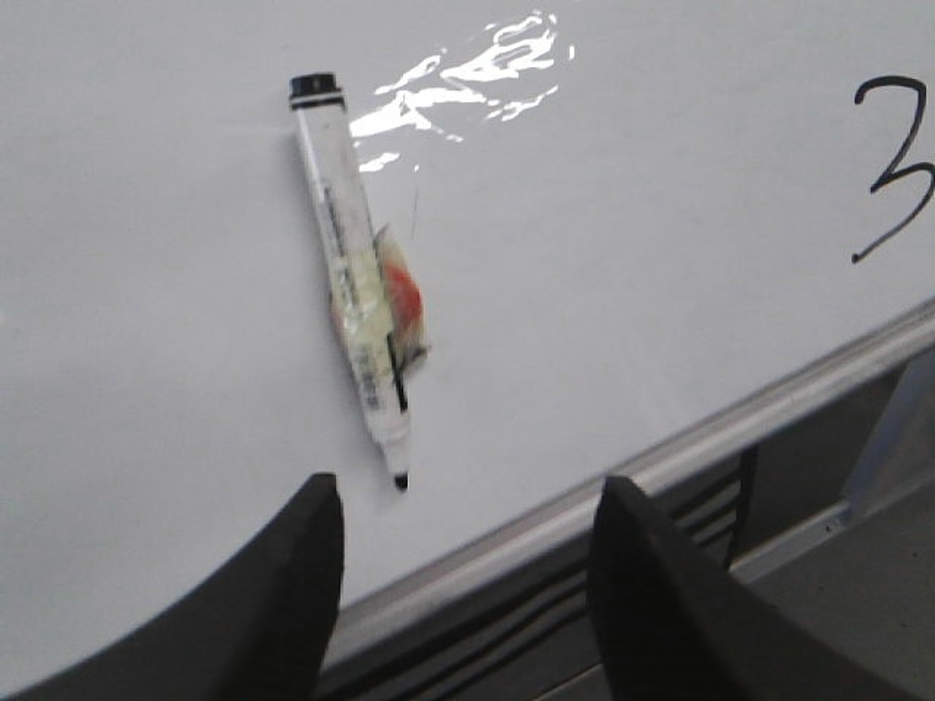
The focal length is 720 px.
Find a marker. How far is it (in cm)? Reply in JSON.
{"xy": [316, 101], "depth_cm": 19.8}
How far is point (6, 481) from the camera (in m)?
0.226
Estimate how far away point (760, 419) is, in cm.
28.8
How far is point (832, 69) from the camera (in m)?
0.263
